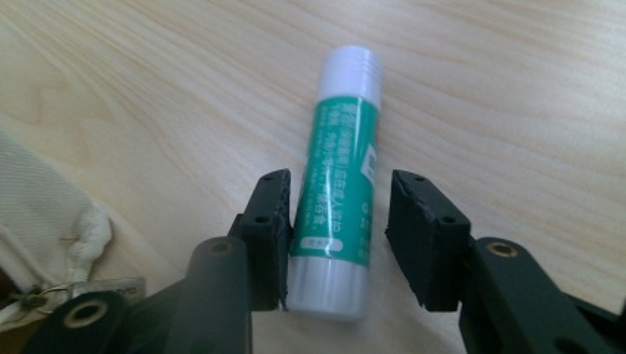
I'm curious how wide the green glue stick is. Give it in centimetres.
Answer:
2.0cm
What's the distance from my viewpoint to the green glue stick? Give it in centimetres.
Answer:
9.1cm
